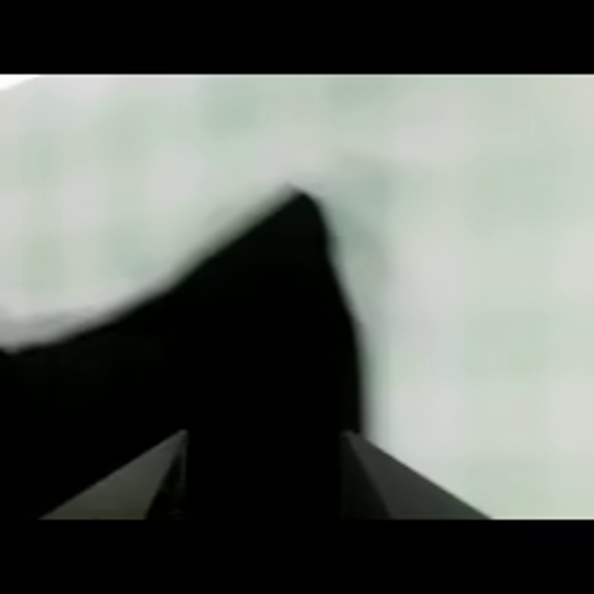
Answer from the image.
> How far into the scene is the spot at (x=295, y=165), counting from the camera? Answer in cm.
33.9
> Please report the distance between the lens and the spot at (x=412, y=420). Answer in cm.
32.2
> Find the distance between the spot at (x=481, y=391) and the camera. Answer in cm.
30.4
> Estimate the camera's range to the spot at (x=462, y=258). Answer in cm.
30.0
> Check whether the distance from the camera to the spot at (x=311, y=213) is below 20 cm.
No
> What distance separates the spot at (x=574, y=401) from the camera? Answer in cm.
28.5
> Find the real distance, not the image one, between the spot at (x=462, y=258) and the spot at (x=574, y=401). Answer in cm.
8.4
